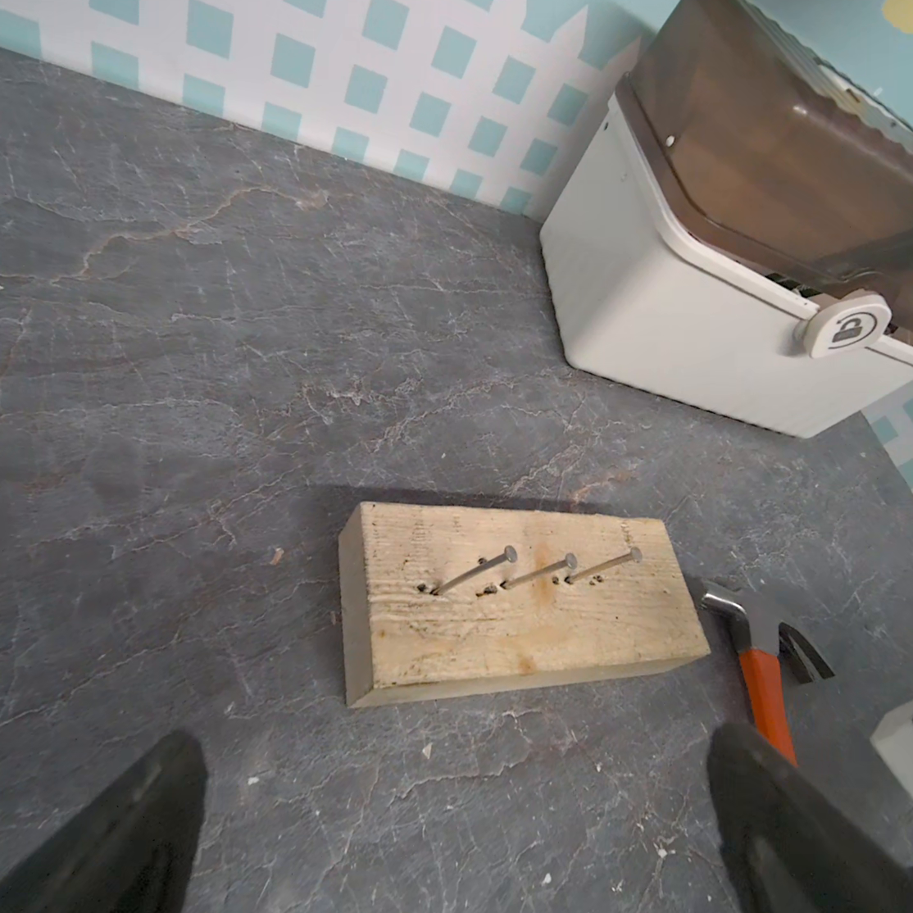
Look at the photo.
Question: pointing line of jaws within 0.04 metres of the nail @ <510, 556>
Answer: no

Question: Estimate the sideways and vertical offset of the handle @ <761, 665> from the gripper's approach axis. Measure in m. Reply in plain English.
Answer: The gripper should go 0.199 metres to the right and 0.189 metres down.

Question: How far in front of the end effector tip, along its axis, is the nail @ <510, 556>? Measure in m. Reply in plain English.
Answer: Roughly 0.160 metres ahead of the tips.

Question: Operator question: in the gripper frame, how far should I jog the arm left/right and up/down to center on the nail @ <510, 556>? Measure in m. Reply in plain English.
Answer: To center the nail @ <510, 556> on the tool axis, the gripper moves 0.028 metres to the right and 0.079 metres down.

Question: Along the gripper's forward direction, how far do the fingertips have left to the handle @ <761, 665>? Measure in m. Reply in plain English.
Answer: 0.197 metres from the fingertips.

